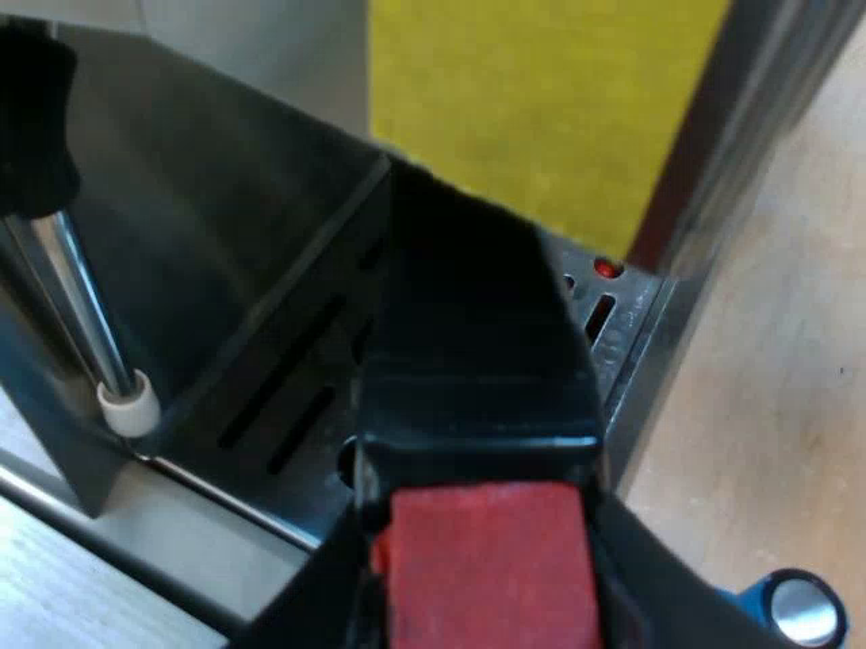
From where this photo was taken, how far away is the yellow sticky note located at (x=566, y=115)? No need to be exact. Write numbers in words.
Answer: sixty-three millimetres
